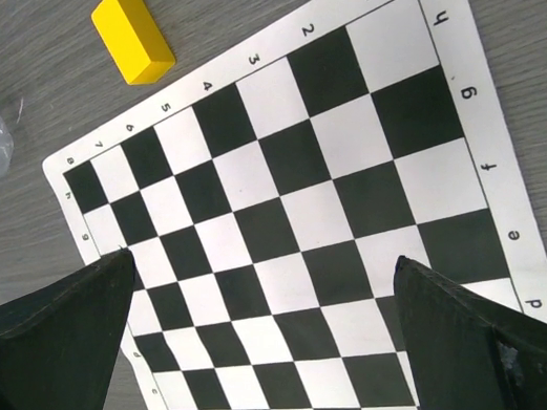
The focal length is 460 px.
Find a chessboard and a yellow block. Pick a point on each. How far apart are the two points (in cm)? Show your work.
Chessboard: at (312, 162), depth ≈ 26.5 cm
Yellow block: at (129, 33), depth ≈ 27.1 cm
Gap in the image plane ≈ 13.4 cm
Depth gap = 27.1 − 26.5 = 0.6 cm
Total distance = √(gap in the image plane² + depth gap²) = √(13.4² + 0.6²) = 13.4 cm
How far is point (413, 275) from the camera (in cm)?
12.9
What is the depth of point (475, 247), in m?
0.234
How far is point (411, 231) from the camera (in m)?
0.247
